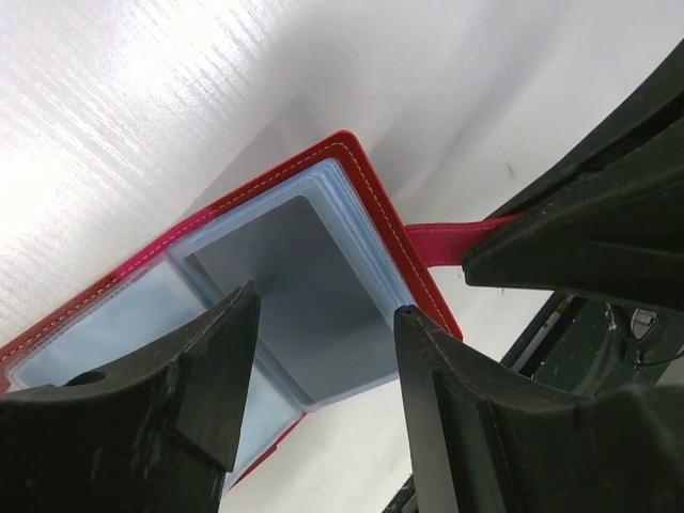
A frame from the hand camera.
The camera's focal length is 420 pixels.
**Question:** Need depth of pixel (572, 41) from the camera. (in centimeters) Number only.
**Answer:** 22.9

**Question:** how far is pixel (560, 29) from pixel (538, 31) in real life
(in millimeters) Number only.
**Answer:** 18

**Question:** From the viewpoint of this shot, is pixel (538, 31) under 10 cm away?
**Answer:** Nope

